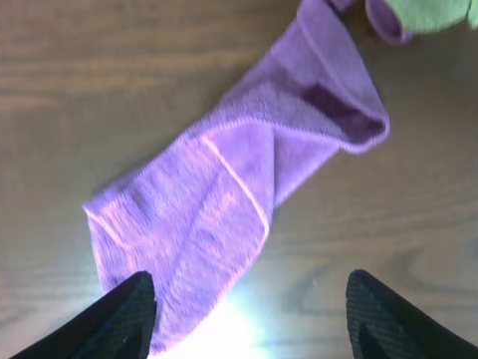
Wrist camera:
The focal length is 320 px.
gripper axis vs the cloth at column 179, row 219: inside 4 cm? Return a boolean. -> false
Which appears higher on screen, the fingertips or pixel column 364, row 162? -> pixel column 364, row 162
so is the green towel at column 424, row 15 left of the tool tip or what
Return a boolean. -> false
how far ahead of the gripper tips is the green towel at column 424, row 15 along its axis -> 20.4 cm
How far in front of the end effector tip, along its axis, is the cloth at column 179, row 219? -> 16.7 cm
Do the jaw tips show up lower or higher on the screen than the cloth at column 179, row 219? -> lower
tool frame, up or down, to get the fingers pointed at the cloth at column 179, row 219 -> down
